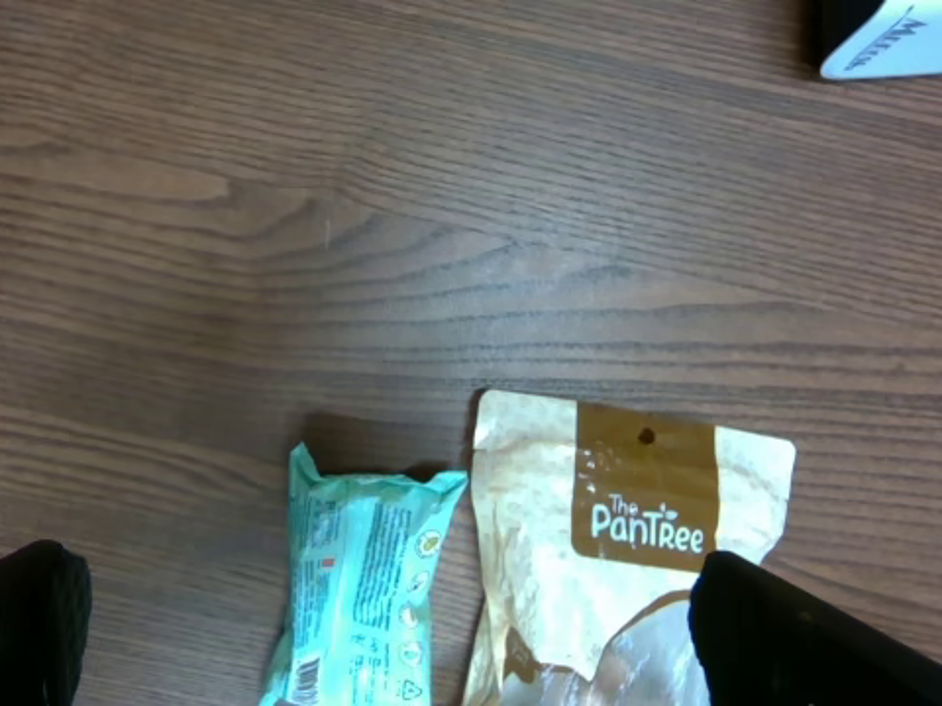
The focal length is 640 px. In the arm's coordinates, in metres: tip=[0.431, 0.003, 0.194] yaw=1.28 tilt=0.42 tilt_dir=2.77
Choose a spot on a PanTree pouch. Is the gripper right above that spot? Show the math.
PanTree pouch: pixel (615, 491)
Where the gripper would land: (367, 411)
Offset right in the picture ~ 0.107 m
Offset up in the picture ~ -0.032 m
Picture right, in the arm's axes = (cos(yaw), sin(yaw)) = (cos(1.28), sin(1.28)) = (0.287, 0.958)
Picture up, in the arm's axes = (-sin(yaw), cos(yaw)) = (-0.958, 0.287)
Move = offset right * picture right + offset up * picture up = 0.107 * (0.287, 0.958) + (-0.032) * (-0.958, 0.287) = (0.061, 0.093) m
New position = tip + move = (0.431, 0.003) + (0.061, 0.093) = (0.492, 0.096) m
Distance to move = sqrt(0.061**2 + 0.093**2) = 0.111 m
Lined up (within 0.02 m)? 0.111 >= 0.02, so no
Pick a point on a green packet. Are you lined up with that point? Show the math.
Green packet: pixel (367, 520)
Where the gripper would land: (367, 411)
Offset right in the picture ~ 0.000 m
Offset up in the picture ~ -0.043 m
Picture right, in the arm's axes = (cos(yaw), sin(yaw)) = (cos(1.28), sin(1.28)) = (0.287, 0.958)
Picture up, in the arm's axes = (-sin(yaw), cos(yaw)) = (-0.958, 0.287)
Move = offset right * picture right + offset up * picture up = 0.000 * (0.287, 0.958) + (-0.043) * (-0.958, 0.287) = (0.041, -0.012) m
New position = tip + move = (0.431, 0.003) + (0.041, -0.012) = (0.472, -0.009) m
Distance to move = sqrt(0.041**2 + (-0.012)**2) = 0.043 m
Lined up (within 0.02 m)? 0.043 >= 0.02, so no
